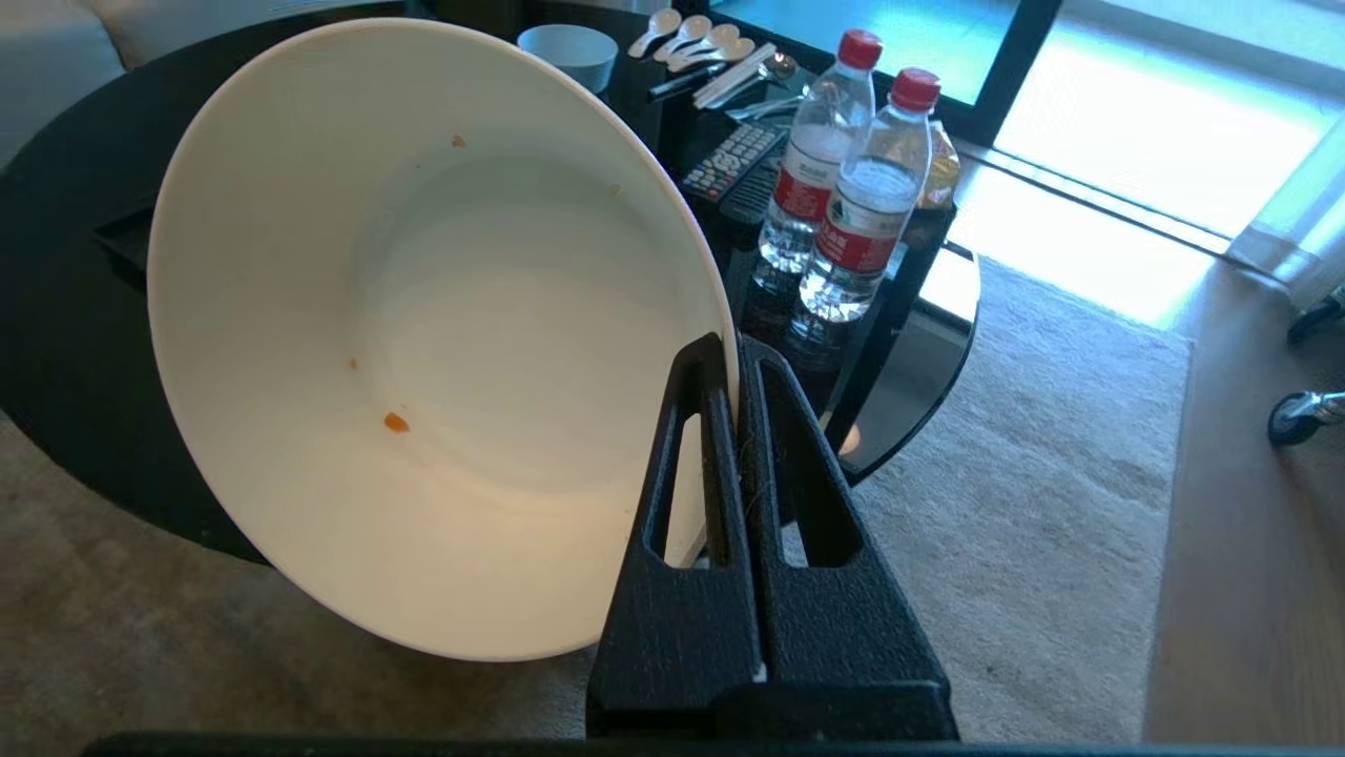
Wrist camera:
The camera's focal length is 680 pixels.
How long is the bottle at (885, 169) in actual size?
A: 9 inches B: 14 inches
A

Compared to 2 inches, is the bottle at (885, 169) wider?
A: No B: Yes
B

